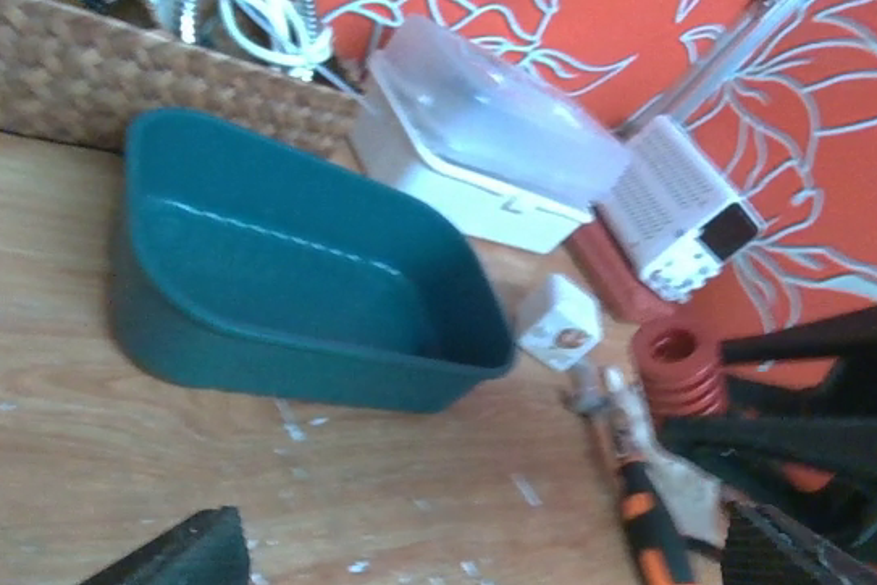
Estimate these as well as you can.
**What's the large red spring at <674, 354>'s width?**
27 mm

**distance camera the large red spring at <674, 354>
Options: 224 mm | 330 mm**
224 mm

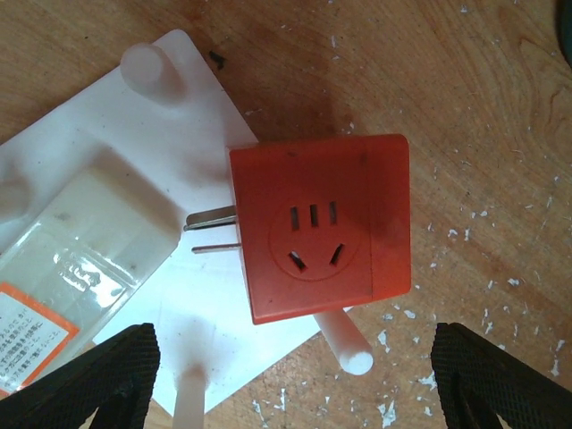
**What's the red plug adapter at <323, 205>'s width?
Options: 105 mm | 57 mm**
57 mm

**distance camera the orange label at <34, 332>
Options: 85 mm | 141 mm**
141 mm

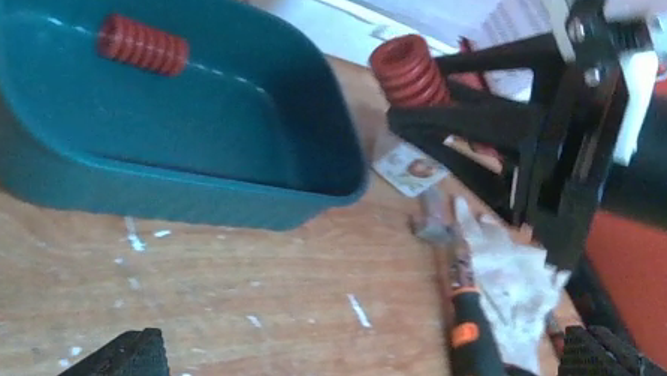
**What's the spring at <127, 41>'s width?
Options: 27 mm | 46 mm | 136 mm | 79 mm**
27 mm

**distance camera the spring at <127, 41>
Options: 375 mm | 243 mm**
375 mm

